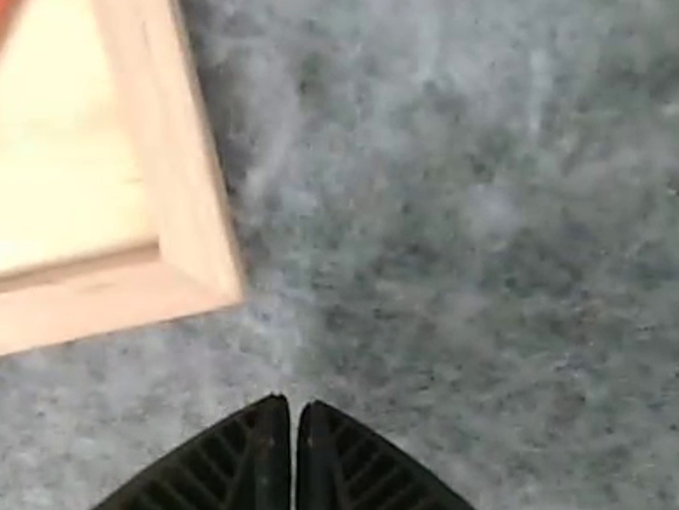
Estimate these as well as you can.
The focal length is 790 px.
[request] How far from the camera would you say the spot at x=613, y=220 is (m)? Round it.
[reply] Around 0.13 m.
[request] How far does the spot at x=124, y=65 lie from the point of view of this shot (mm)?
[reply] I'd estimate 109 mm.
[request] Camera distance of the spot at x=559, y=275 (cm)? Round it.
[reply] I'd say 13 cm.
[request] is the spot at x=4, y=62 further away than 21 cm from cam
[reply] no
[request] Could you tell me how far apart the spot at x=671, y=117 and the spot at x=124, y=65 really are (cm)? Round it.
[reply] Somewhere around 8 cm.
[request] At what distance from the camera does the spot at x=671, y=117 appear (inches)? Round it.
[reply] It's 5 in away.
